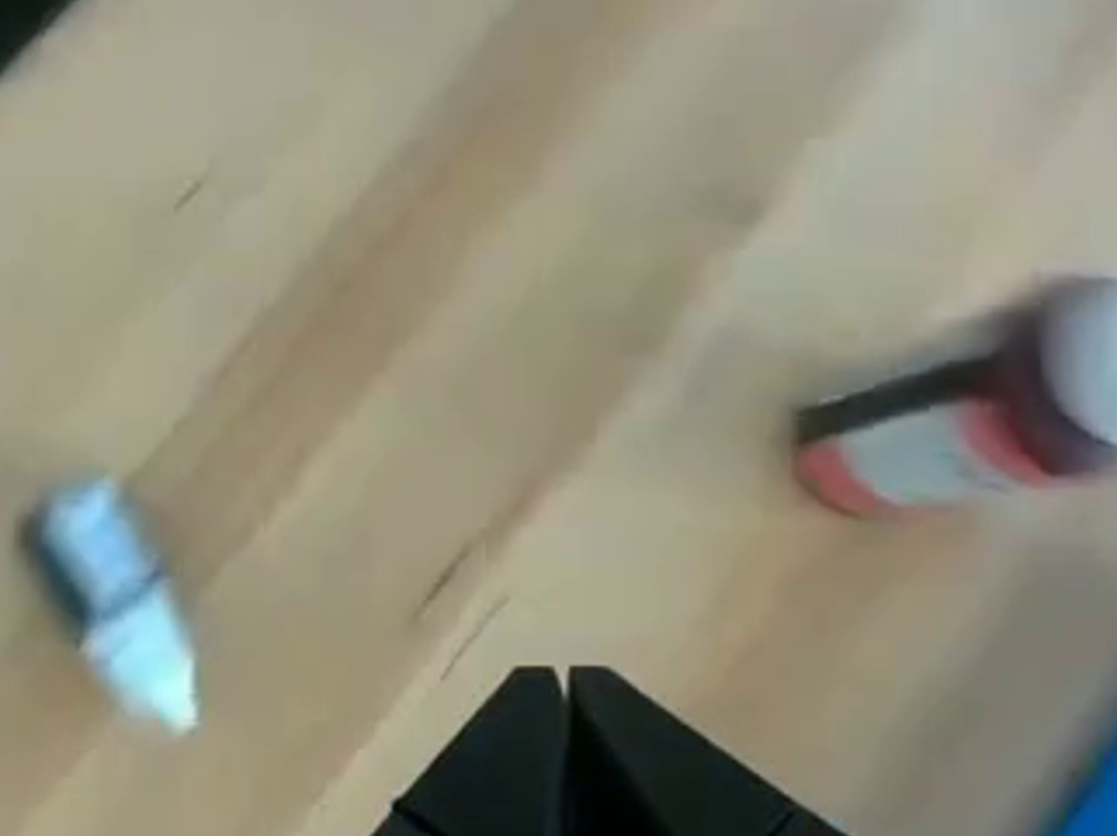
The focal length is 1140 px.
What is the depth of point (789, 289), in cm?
26.4
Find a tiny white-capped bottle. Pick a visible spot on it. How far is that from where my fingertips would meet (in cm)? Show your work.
Where the fingertips would meet: at (589, 733), depth: about 10.9 cm
Tiny white-capped bottle: at (105, 570), depth: about 20.6 cm
Ahead = object depth - fingertip depth = 20.6 - 10.9 = 9.7 cm
Right of the fingertips: about -7.8 cm
Down from the fingertips: about -1.3 cm
Distance = sqrt(ahead^2 + right^2 + down^2) = sqrt(9.7^2 + (-7.8)^2 + (-1.3)^2) = 12.5 cm
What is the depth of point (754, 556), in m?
0.26
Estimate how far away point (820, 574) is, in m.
0.26
